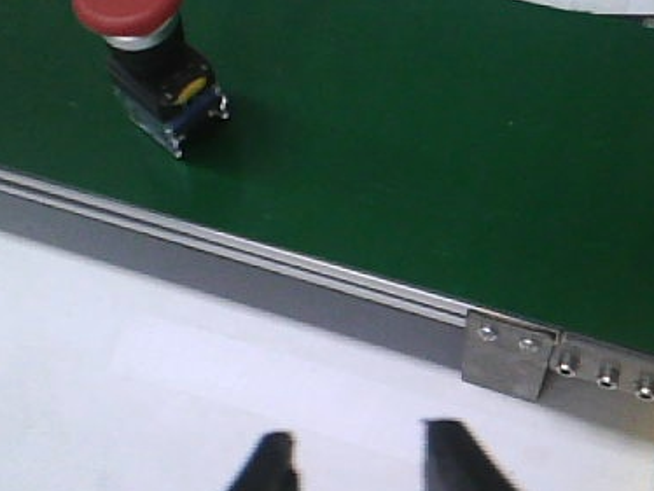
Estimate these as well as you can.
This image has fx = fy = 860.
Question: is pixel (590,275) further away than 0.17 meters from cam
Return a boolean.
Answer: true

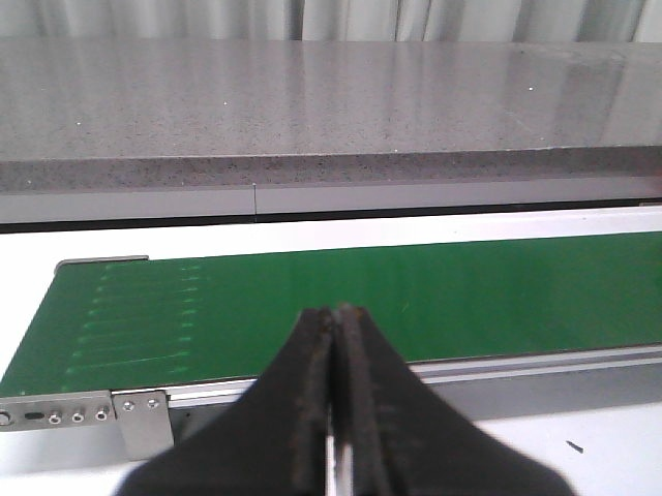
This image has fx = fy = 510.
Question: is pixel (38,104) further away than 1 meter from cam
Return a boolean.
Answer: false

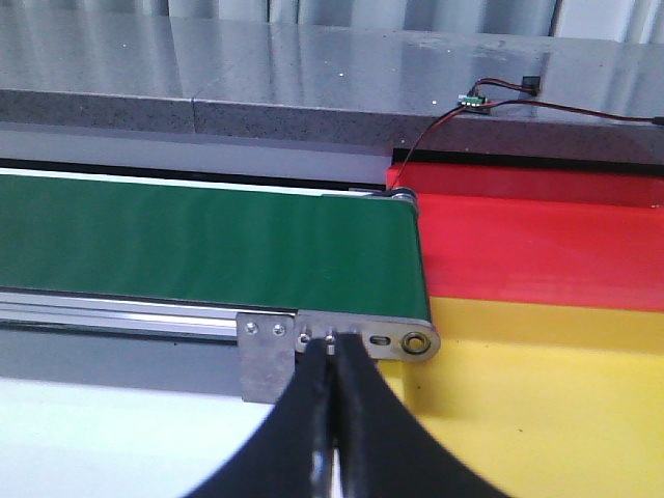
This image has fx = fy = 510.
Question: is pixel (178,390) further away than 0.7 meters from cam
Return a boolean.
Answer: false

